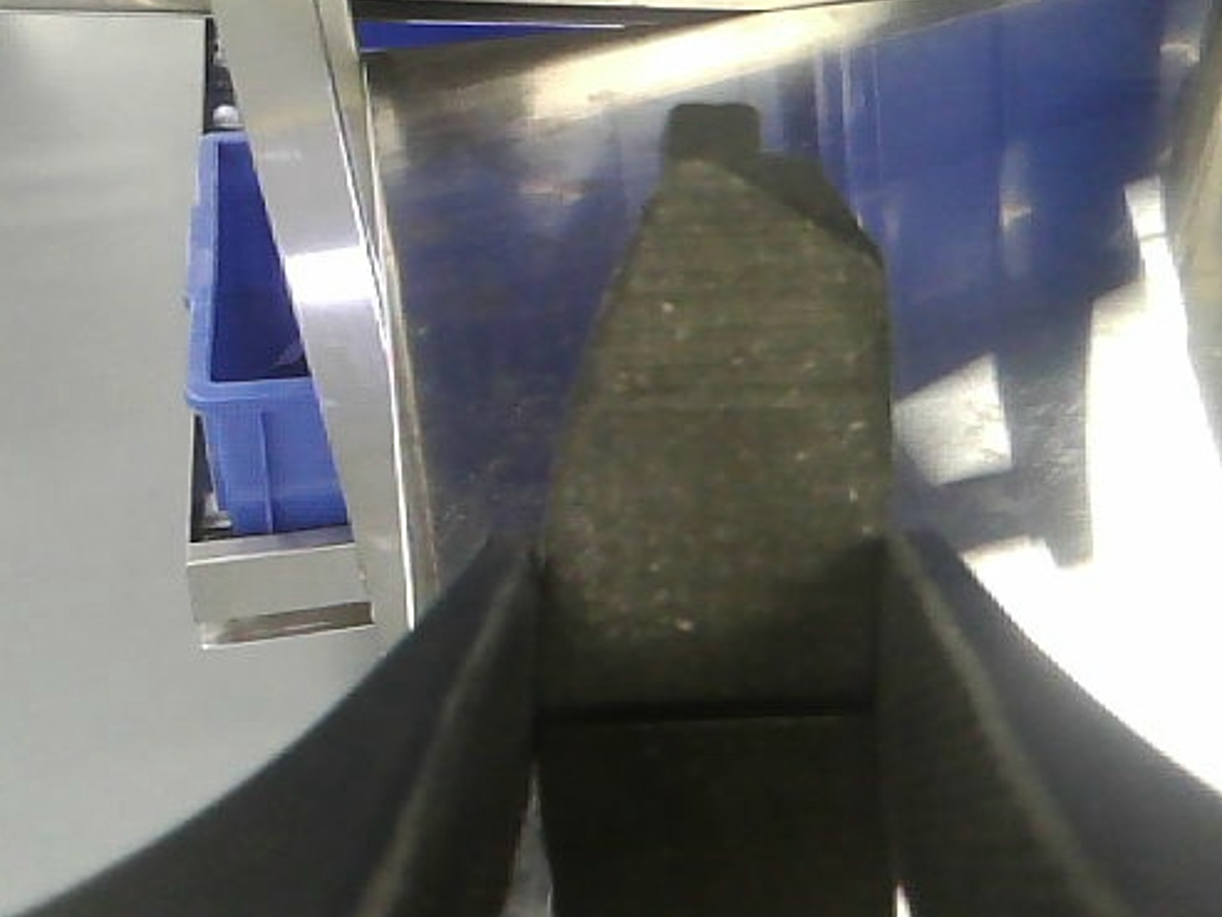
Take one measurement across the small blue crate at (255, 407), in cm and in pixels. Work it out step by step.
Physical span ≈ 26.9 cm
Opposite edges: (198, 199), (289, 529)
Span in pixels = sqrt((289 - 198)^2 + (529 - 199)^2) = 342 px
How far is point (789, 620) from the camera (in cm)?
10.9
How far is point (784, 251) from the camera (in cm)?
12.0
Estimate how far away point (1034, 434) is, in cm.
43.9
